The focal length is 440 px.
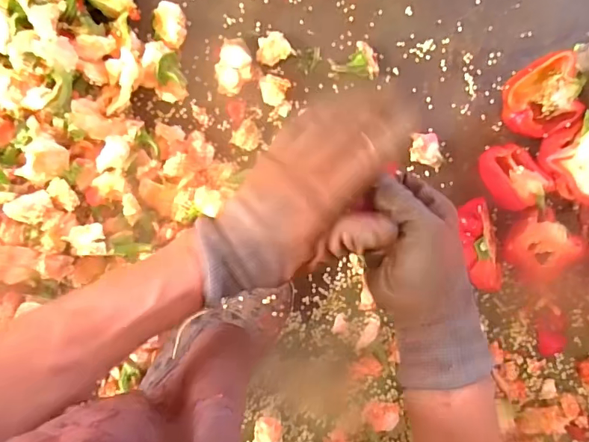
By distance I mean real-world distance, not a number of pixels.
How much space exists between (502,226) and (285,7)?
35.6cm

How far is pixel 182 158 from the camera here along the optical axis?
17.57 inches

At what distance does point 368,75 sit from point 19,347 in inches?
16.35

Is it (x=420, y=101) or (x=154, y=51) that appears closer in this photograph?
(x=154, y=51)

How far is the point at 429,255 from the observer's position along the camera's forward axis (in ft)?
0.948

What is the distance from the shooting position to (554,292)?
52.2 centimetres

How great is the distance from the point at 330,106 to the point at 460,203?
18.6 cm

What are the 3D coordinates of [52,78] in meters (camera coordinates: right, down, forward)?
(-0.225, -0.132, 0.414)

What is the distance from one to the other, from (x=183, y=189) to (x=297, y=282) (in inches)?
6.26

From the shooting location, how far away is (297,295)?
0.494m

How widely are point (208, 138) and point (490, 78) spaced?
0.340m

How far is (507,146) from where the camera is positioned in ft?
1.675

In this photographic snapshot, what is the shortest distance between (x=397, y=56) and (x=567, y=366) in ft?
1.366

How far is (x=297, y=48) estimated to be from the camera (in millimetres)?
501

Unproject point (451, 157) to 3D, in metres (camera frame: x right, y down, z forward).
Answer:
(0.185, -0.075, 0.522)

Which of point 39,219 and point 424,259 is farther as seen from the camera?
point 39,219

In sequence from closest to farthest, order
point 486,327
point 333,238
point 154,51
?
point 333,238 → point 154,51 → point 486,327

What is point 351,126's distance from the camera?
1.671 feet

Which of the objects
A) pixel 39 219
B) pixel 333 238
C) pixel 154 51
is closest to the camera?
pixel 333 238

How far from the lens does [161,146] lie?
0.457 m

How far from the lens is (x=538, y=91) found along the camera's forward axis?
0.492 metres

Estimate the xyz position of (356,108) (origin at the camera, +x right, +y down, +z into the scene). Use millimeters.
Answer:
(71, -129, 508)

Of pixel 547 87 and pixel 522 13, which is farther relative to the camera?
pixel 522 13
